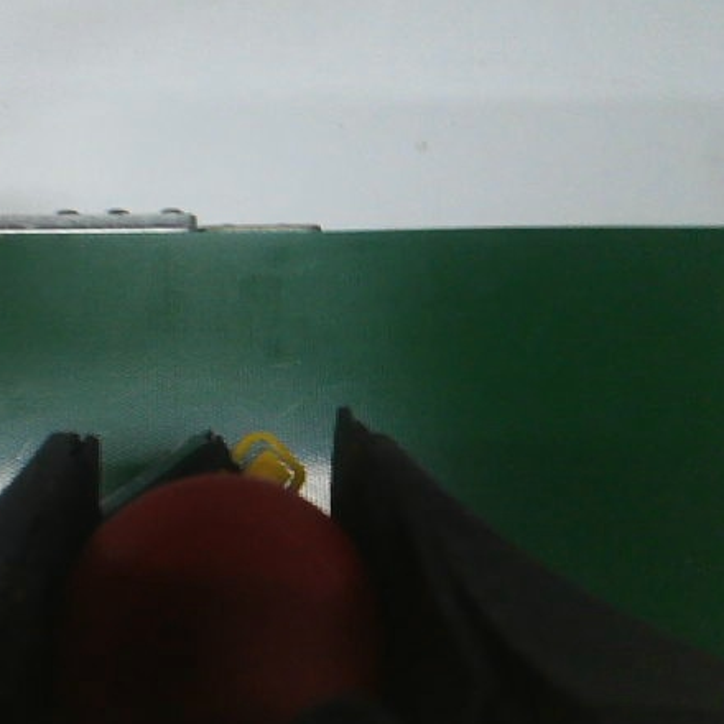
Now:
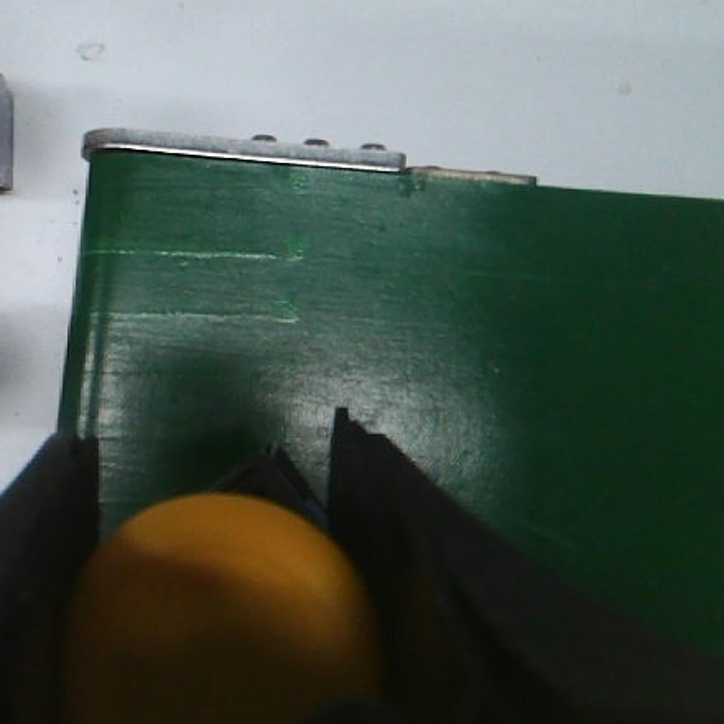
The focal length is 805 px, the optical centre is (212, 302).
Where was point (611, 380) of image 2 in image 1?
[408, 405]
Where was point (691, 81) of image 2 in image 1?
[479, 133]
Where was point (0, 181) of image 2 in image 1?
out of view
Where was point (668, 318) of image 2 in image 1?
[452, 341]
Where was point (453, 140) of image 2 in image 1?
[271, 205]
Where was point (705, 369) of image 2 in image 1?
[491, 385]
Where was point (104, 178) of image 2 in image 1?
out of view
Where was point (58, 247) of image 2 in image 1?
out of view
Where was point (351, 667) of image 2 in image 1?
on the gripper
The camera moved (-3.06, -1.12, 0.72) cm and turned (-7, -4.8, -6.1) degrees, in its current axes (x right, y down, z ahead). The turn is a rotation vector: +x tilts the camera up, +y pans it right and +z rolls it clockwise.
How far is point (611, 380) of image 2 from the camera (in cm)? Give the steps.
Same point in image 1: (408, 405)
Lens distortion: small
With the camera's turn undone = (408, 405) rotated by (7, 4.8, 6.1) degrees = (472, 332)
Disparity in x = 472 - 611 = -139 px
Pixels from centre = 472 - 212 = 260 px
Depth = (focal length * move right - pixels from centre * move ahead) / disparity = (805 * (-3.06) - 260 * 0.72) / (-139) = (-2463.3 - 187.2) / (-139) = -2650.5 / (-139) = 19.1 cm
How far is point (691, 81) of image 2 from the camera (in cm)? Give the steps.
Same point in image 1: (479, 133)
Lens distortion: small
With the camera's turn undone = (479, 133) rotated by (7, 4.8, 6.1) degrees = (590, 55)
Disparity in x = 590 - 691 = -101 px
Pixels from centre = 590 - 212 = 378 px
Depth = (focal length * move right - pixels from centre * move ahead) / disparity = (805 * (-3.06) - 378 * 0.72) / (-101) = (-2463.3 - 272.16) / (-101) = -2735.46 / (-101) = 27.1 cm
